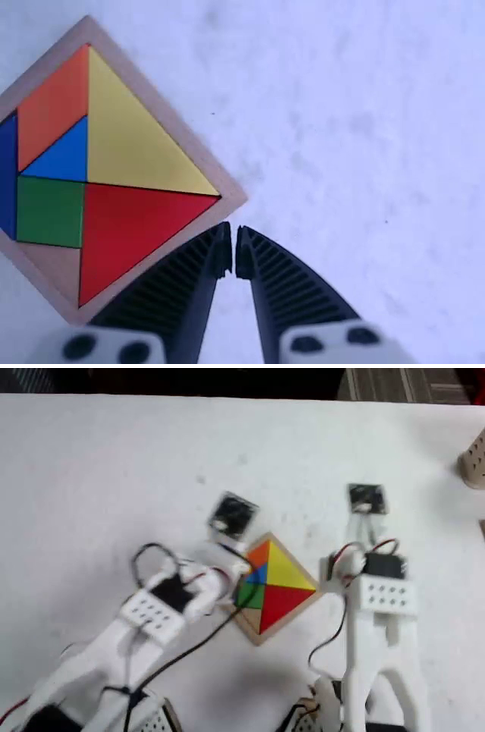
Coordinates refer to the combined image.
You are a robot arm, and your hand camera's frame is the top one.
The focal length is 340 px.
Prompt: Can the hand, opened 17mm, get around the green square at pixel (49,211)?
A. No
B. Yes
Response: A

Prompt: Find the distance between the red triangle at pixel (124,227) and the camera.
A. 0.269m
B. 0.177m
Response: B

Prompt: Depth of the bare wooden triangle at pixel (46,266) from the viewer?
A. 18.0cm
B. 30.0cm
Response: A

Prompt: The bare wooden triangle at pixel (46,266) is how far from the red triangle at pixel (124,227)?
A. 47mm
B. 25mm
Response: A

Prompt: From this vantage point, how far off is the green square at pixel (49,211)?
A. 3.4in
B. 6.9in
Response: B

